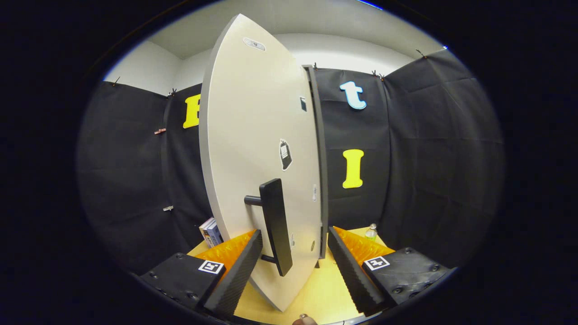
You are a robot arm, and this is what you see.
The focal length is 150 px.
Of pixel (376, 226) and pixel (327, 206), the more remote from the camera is pixel (376, 226).
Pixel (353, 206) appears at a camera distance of one hundred six centimetres.
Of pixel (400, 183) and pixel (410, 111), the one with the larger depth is pixel (400, 183).
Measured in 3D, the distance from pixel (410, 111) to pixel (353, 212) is ninety-nine centimetres.
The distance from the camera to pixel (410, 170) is eighty centimetres.
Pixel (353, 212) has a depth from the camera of one hundred seven centimetres.
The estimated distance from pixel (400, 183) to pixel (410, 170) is fifteen centimetres.
